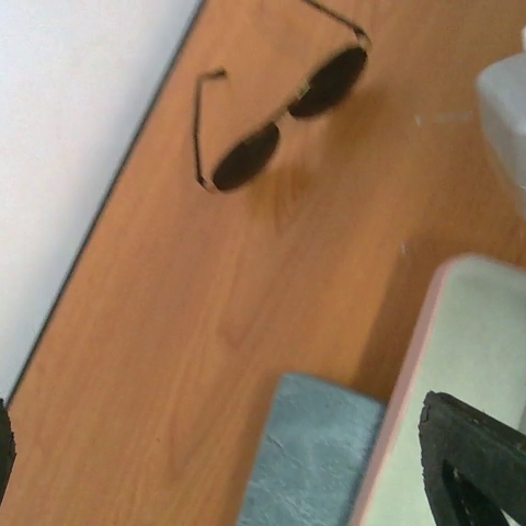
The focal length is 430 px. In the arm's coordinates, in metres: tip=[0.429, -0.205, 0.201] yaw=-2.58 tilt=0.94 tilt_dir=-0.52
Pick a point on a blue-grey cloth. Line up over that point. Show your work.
Blue-grey cloth: at (323, 426)
Going straight down, the gripper lands at: (381, 423)
Error right in the image ≈ -0.031 m
Error up in the image ≈ -0.002 m
Image right, in the arm's axes = (cos(yaw), sin(yaw)) = (cos(-2.58), sin(-2.58)) = (-0.846, -0.533)
Image up, in the arm's axes = (-sin(yaw), cos(yaw)) = (0.533, -0.846)
Move = error right × image right + error up × image up = -0.031 × (-0.846, -0.533) + (-0.002) × (0.533, -0.846) = (0.025, 0.018) m
Goal = tip + move = (0.429, -0.205) + (0.025, 0.018) = (0.454, -0.187) m
Distance to move = √(0.025² + 0.018²) = 0.031 m
Already lined up (within 0.02 m)? 0.031 ≥ 0.02, so no
